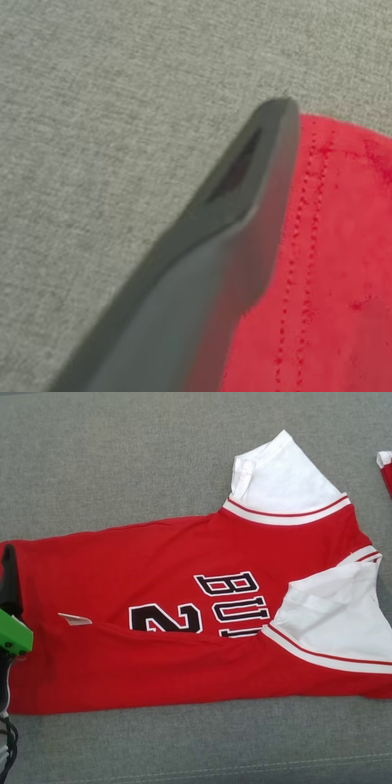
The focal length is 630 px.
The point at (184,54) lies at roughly 18.8 cm from the camera.
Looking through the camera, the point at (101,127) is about 17.6 cm away.
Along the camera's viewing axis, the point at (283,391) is 14.7 cm out.
